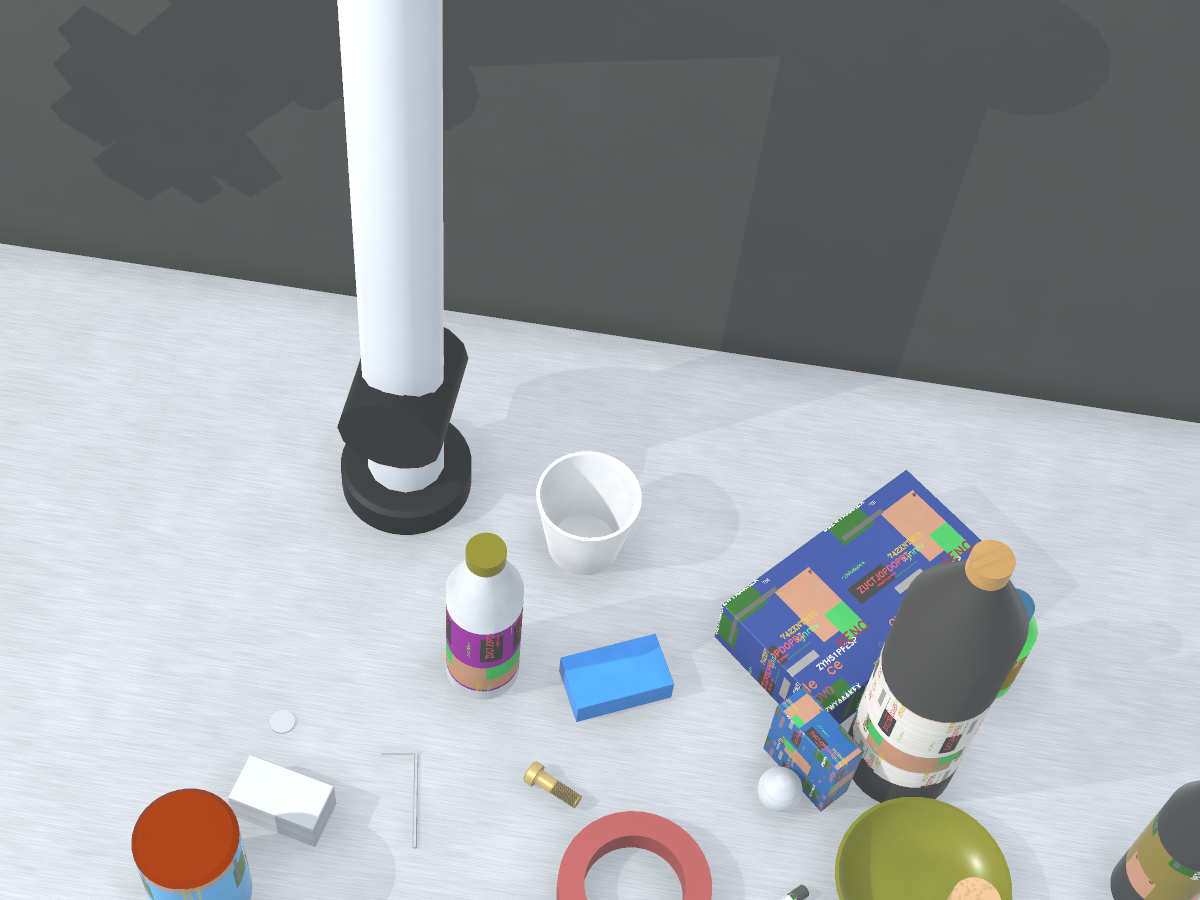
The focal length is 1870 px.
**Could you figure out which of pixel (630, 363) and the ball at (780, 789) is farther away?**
pixel (630, 363)

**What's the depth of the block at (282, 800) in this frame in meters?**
around 1.39 meters

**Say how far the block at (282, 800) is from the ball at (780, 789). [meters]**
around 0.38 meters

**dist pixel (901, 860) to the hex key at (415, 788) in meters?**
around 0.38 meters

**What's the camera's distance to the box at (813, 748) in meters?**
around 1.40 meters

